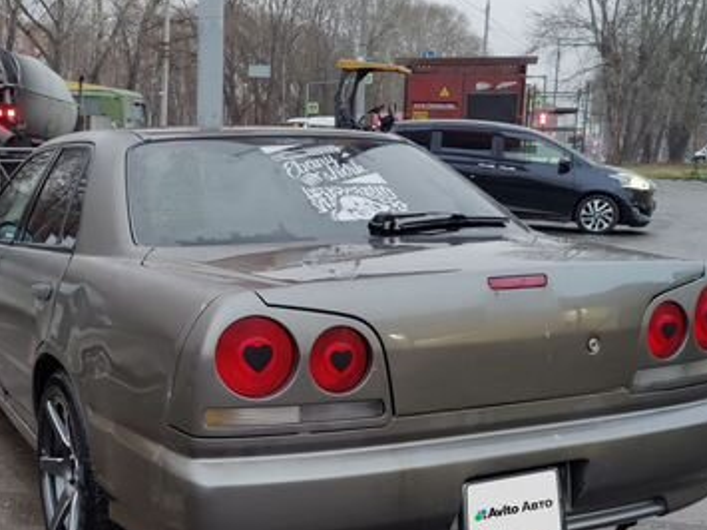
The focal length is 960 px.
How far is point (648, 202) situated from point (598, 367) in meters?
14.1

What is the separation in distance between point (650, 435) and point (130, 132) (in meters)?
2.13

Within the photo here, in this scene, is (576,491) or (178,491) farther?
(576,491)

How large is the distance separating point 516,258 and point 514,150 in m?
13.1

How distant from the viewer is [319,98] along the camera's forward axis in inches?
2684

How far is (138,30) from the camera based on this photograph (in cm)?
4068

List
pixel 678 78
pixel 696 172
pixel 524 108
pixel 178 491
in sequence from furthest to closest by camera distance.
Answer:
1. pixel 678 78
2. pixel 696 172
3. pixel 524 108
4. pixel 178 491

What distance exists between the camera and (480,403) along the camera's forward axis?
8.68ft

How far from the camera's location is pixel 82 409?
2908 millimetres

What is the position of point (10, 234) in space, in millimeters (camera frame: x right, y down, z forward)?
(-1548, -144, 4206)

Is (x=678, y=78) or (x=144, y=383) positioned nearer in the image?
(x=144, y=383)

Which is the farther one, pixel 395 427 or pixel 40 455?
pixel 40 455

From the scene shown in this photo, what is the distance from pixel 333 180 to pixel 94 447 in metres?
1.40

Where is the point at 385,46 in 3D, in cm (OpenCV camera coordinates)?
(224, -1674, 7655)

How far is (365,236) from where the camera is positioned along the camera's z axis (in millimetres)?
3317

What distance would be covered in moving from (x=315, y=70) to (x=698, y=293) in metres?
63.5

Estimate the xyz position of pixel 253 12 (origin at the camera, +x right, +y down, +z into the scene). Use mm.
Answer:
(-6027, -14922, 57985)

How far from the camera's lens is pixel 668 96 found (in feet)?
164

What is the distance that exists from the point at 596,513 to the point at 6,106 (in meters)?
16.7

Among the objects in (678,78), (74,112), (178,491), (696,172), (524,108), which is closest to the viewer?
(178,491)

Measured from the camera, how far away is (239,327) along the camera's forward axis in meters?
2.38

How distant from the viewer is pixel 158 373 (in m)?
2.49

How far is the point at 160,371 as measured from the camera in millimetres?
2481
